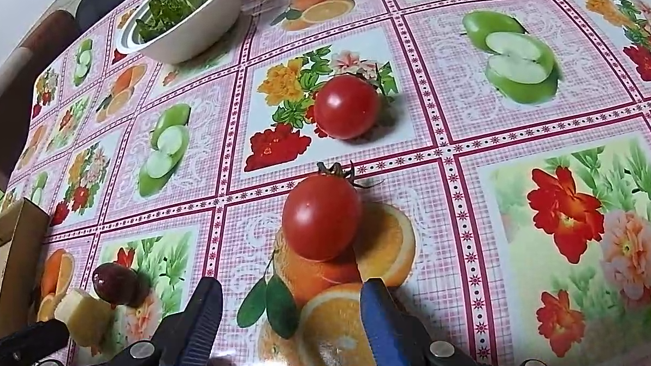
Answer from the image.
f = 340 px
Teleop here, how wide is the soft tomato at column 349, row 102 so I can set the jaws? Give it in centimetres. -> I'd put it at 3 cm.
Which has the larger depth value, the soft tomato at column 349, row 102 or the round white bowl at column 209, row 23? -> The round white bowl, by depth.
